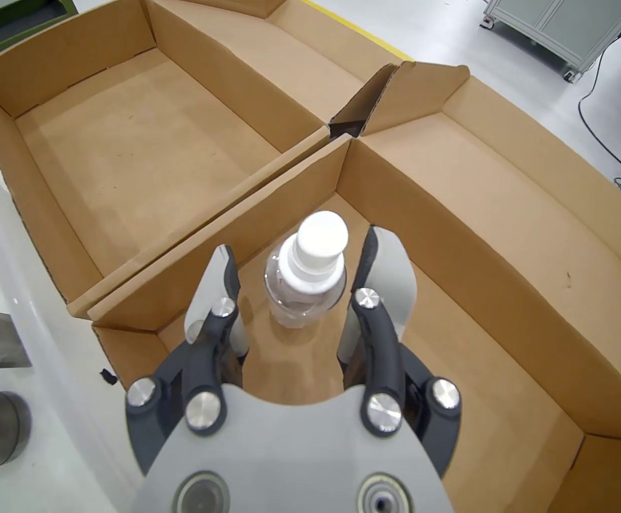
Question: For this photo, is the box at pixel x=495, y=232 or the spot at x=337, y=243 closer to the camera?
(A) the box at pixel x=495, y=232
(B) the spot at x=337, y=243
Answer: (B)

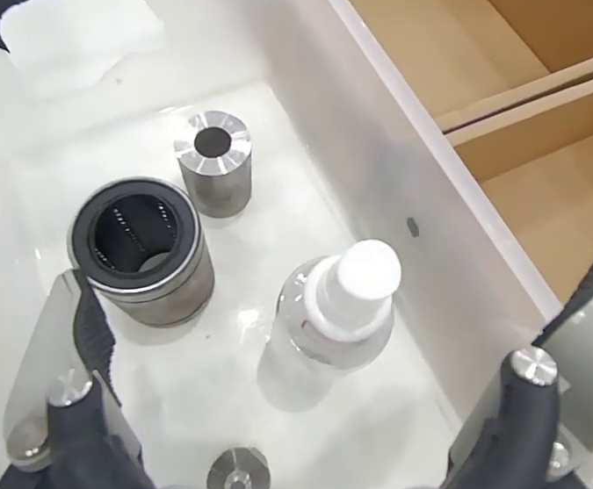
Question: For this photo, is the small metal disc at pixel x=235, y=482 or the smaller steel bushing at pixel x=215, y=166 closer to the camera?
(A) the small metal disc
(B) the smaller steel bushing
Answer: (A)

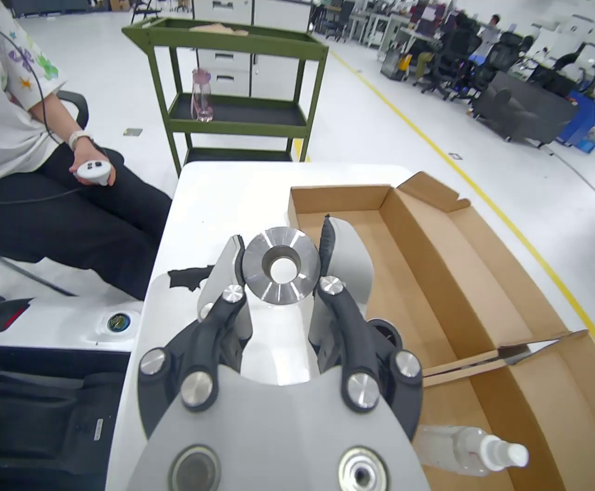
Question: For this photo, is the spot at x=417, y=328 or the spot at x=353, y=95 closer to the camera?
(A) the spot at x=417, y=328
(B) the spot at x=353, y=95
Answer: (A)

